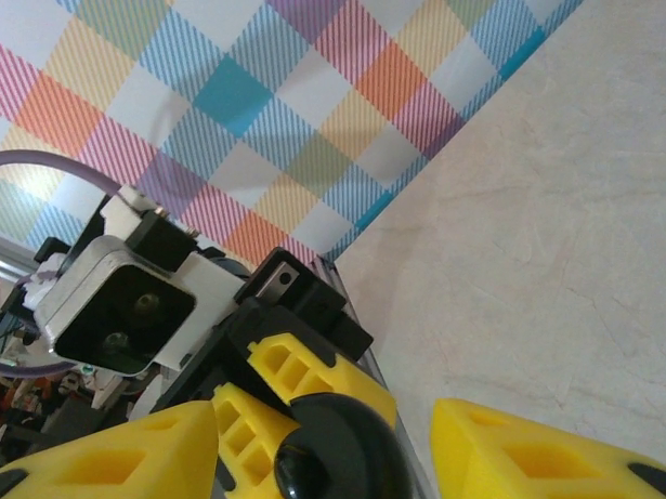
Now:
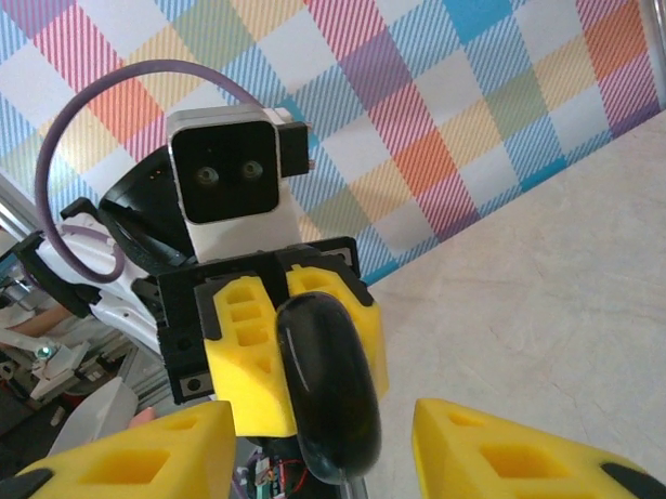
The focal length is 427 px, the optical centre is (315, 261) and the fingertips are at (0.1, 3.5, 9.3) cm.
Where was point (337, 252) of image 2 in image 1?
[280, 273]
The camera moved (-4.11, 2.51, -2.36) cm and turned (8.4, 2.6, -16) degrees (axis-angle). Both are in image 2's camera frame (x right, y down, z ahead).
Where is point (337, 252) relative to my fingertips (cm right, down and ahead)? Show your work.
Same point in image 1: (280, 273)
Lens distortion: small
Corrected for the turn = (280, 273) rotated by (-8.4, -2.6, 16) degrees = (249, 323)
Shift in x = 249 - 337 = -88 px
Pixels from centre = 249 - 315 = -66 px
Depth = (focal length * move right - pixels from centre * move ahead) / shift = (427 * (-4.11) - (-66) * (-2.36)) / (-88) = (-1754.97 - 155.76) / (-88) = -1910.73 / (-88) = 21.7 cm
Right of the camera = (x - centre x) * depth / focal length = (337 - 315) * 21.7 / 427 = 1.1 cm
Down from the camera = (y - centre y) * depth / focal length = (252 - 261) * 21.7 / 427 = -0.5 cm
Offset = (right, down, depth) - fingertips = (1.1, -0.5, 21.7) - (0.1, 3.5, 9.3) = (1.0, -4.0, 12.4) cm
Would the fingertips close on that exact spot? no
